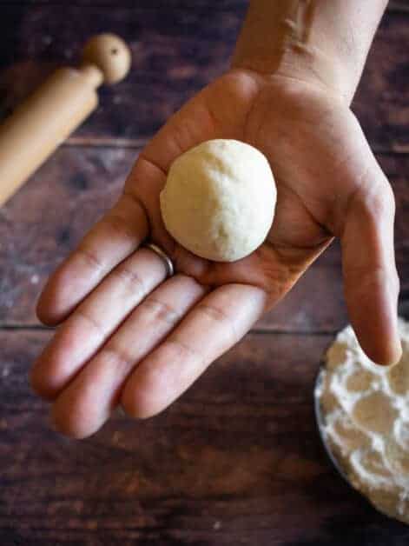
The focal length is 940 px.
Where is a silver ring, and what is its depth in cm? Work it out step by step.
Position in the image: (162, 256)
Opposite edges: (149, 243), (174, 274)
Span in the image = sqrt((174 - 149)**2 + (274 - 243)**2) = 40 px
Physical span ~ 1.7 cm
Distance from the camera = focal length * physical span / span in the image = 940 * 1.7 / 40 = 40.0 cm
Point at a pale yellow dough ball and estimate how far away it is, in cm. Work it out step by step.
Position in the image: (220, 200)
Opposite edges: (207, 258), (231, 140)
Span in the image = sqrt((231 - 207)**2 + (258 - 140)**2) = 120 px
Physical span ~ 5.1 cm
Distance from the camera = focal length * physical span / span in the image = 940 * 5.1 / 120 = 40.0 cm
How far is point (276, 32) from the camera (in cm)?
46.6
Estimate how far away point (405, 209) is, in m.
0.532
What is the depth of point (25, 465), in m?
0.456
